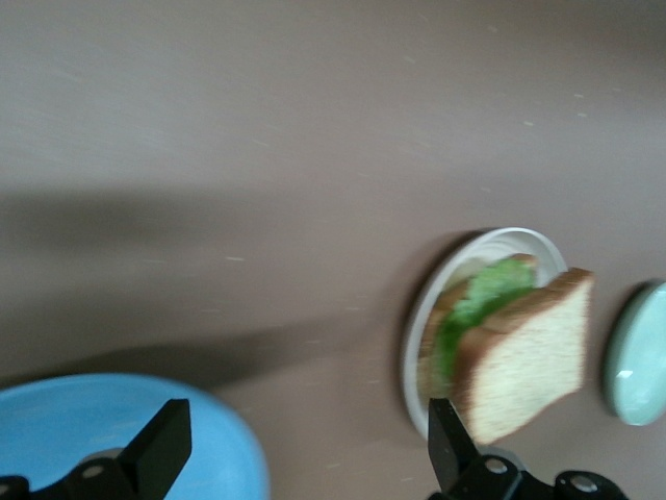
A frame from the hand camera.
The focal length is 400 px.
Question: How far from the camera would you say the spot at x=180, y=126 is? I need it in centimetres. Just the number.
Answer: 21.4

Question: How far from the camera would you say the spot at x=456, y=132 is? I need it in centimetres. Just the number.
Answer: 30.9

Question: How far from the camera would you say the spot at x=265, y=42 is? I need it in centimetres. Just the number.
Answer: 22.7

